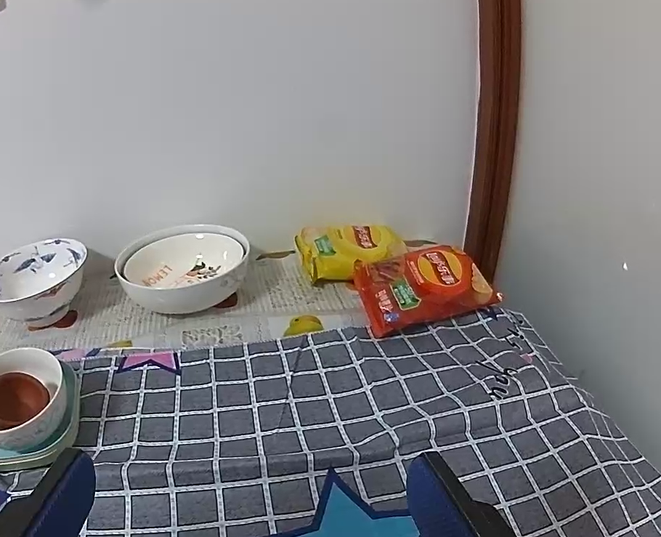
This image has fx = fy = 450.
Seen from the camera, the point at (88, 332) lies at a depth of 0.553 meters.
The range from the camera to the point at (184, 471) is 0.354 meters.
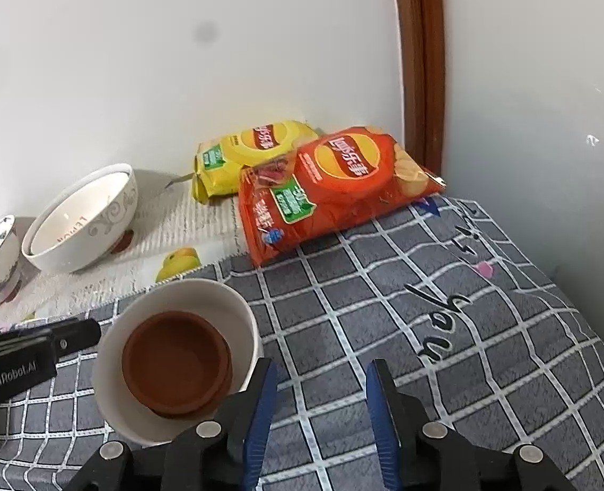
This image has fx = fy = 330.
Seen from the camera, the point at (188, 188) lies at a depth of 0.460 meters.
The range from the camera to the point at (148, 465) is 0.061 meters.
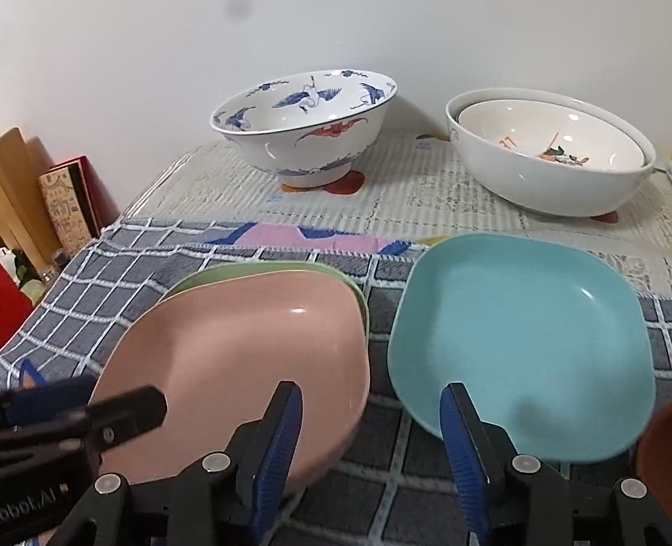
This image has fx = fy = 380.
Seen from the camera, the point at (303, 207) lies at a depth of 0.330 meters.
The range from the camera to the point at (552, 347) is 0.186 meters.
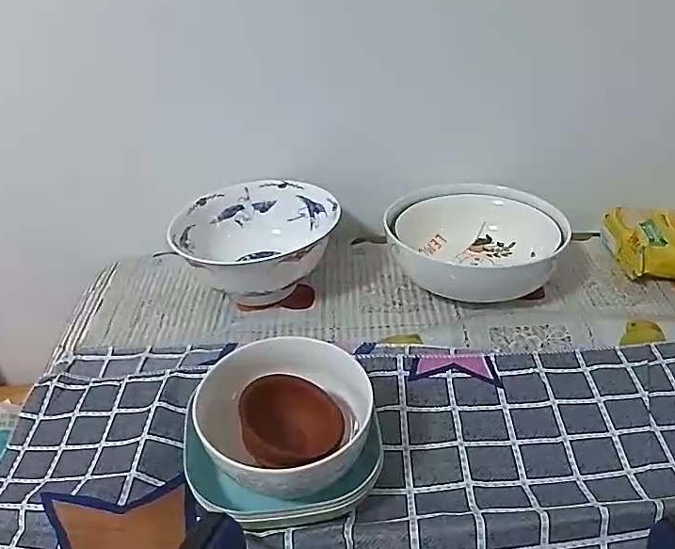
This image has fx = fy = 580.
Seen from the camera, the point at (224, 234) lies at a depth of 0.662 meters.
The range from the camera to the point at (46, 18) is 0.573 meters.
